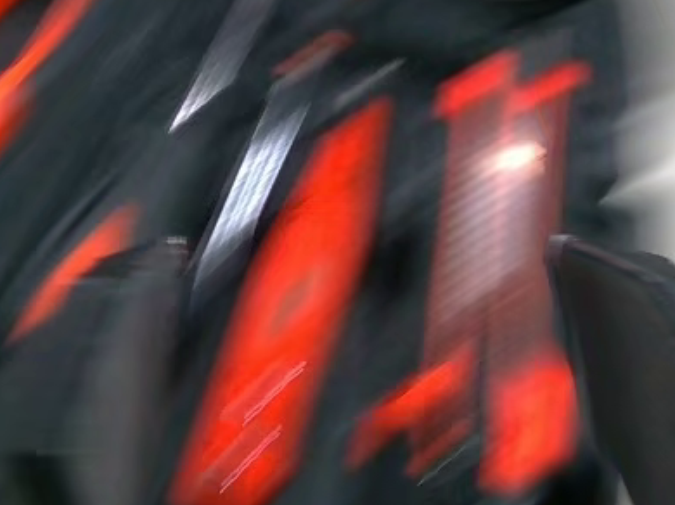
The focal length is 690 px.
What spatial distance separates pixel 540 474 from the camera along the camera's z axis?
13.7 cm

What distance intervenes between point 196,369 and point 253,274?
2.6 cm

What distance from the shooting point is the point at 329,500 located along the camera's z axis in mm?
134

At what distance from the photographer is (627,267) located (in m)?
0.085

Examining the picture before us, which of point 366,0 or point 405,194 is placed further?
point 366,0

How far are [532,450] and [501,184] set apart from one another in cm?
7.0

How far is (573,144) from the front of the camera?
0.187 metres

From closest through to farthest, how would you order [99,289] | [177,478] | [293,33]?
[99,289] → [177,478] → [293,33]

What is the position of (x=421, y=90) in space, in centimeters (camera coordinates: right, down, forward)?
(2.4, -4.7, 19.7)

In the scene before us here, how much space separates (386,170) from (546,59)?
0.068 m

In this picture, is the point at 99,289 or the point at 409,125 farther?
the point at 409,125

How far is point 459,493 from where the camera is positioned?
13.5cm

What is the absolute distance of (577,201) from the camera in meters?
0.177

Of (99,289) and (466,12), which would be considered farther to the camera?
(466,12)

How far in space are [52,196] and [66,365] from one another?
0.104 meters

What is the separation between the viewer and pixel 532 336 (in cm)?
15.4

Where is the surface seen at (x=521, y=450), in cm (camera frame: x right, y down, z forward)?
(3.7, 4.0, 13.9)

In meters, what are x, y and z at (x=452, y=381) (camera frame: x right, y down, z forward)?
(0.025, 0.028, 0.148)

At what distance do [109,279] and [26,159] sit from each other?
0.334 ft

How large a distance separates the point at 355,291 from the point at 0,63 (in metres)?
0.120

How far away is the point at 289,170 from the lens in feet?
0.577

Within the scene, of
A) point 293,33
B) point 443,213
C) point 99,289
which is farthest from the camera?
point 293,33

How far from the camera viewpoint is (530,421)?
0.143 m
